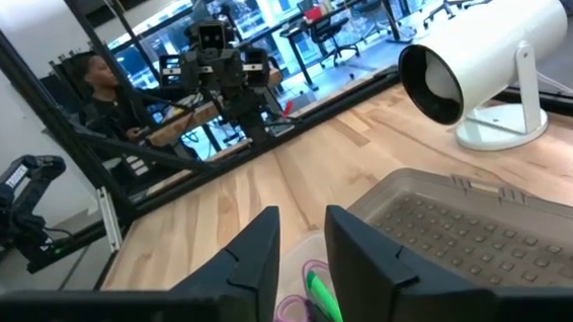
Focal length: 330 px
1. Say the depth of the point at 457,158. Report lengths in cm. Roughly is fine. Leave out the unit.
44
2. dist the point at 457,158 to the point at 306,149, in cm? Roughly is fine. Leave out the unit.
31
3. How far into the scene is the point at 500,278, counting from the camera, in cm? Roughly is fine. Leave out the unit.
27
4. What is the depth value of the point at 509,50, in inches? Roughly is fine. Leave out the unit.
14
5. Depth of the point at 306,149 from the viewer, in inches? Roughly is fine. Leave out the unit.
27
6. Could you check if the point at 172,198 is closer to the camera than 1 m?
yes
